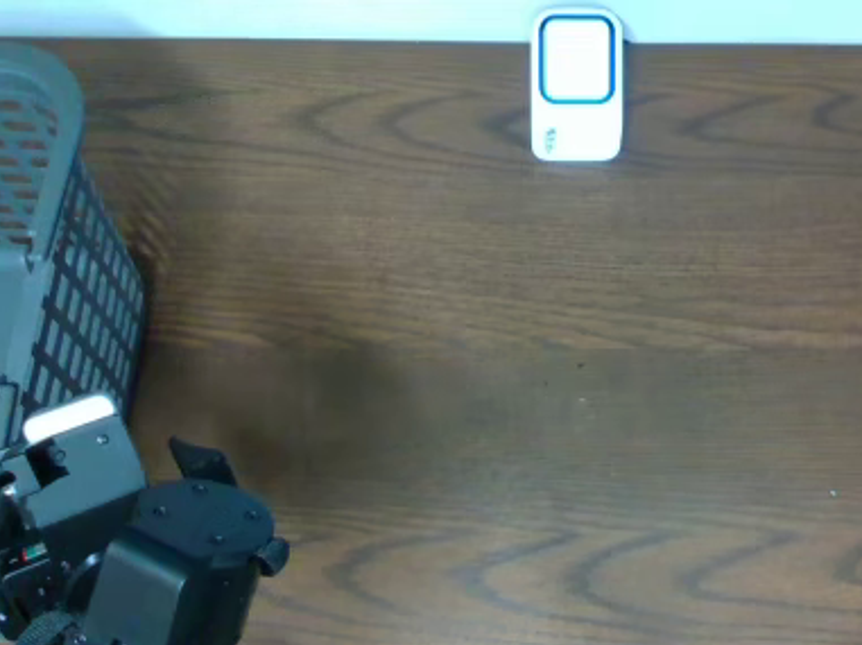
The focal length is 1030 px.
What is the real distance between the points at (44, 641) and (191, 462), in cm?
11.6
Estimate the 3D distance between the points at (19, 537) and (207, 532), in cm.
15.1
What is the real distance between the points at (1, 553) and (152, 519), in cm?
14.6
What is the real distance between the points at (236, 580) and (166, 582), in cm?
3.6
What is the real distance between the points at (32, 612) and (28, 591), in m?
0.01
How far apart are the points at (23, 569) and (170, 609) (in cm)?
14.5
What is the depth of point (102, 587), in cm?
41.3
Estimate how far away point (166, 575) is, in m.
0.40
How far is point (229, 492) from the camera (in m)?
0.46
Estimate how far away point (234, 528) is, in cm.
43.9
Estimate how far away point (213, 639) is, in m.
0.44
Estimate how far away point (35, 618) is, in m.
0.52
